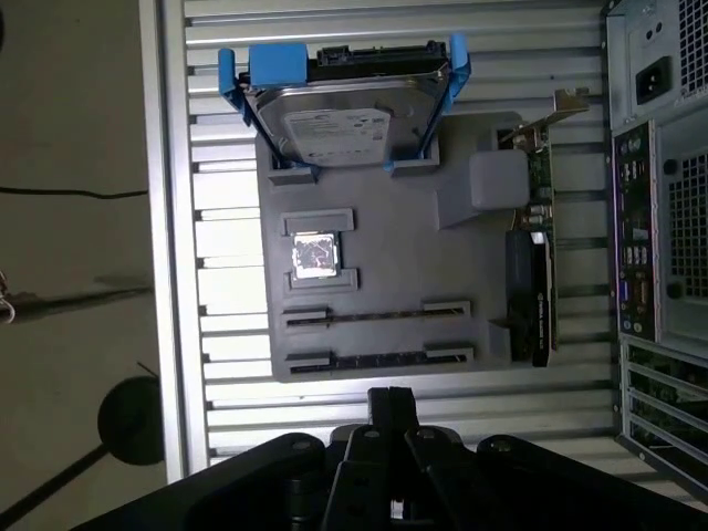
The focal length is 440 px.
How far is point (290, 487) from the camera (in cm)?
10.2
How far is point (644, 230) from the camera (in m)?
0.312
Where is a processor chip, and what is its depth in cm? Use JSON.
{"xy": [315, 260], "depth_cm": 34.2}
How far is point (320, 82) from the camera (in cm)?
20.5
